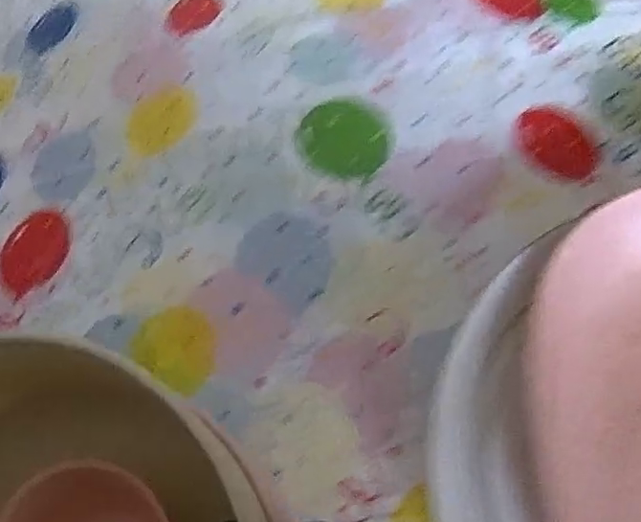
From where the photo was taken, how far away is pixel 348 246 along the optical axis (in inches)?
12.37

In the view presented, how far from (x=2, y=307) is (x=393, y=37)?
251mm

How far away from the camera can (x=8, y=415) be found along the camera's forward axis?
5.96 inches

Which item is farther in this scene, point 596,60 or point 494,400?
point 596,60

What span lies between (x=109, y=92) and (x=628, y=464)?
0.333 metres

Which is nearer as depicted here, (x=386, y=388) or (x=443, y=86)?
(x=386, y=388)

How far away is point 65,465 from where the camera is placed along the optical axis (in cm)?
15.2

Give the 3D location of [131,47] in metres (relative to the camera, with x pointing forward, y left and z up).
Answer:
(0.418, 0.114, 0.135)

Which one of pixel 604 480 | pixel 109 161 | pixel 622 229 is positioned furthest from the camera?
pixel 109 161

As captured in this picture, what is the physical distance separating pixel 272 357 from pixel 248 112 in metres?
0.142

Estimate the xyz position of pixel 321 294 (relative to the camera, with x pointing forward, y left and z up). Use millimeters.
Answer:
(303, -1, -14)

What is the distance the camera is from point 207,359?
0.295 m

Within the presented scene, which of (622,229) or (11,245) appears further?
(11,245)

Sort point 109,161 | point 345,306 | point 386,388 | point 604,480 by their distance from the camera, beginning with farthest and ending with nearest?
point 109,161, point 345,306, point 386,388, point 604,480

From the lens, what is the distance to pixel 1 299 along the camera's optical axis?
333 mm

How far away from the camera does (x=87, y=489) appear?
0.151m

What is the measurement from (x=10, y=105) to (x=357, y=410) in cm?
29.8

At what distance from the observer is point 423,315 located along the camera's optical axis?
291 mm

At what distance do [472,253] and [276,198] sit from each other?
0.095 m

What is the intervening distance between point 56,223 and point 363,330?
173 millimetres

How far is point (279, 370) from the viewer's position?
0.943ft

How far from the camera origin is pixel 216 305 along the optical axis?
30.9 centimetres

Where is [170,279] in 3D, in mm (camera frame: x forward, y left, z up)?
(320, 68, -8)
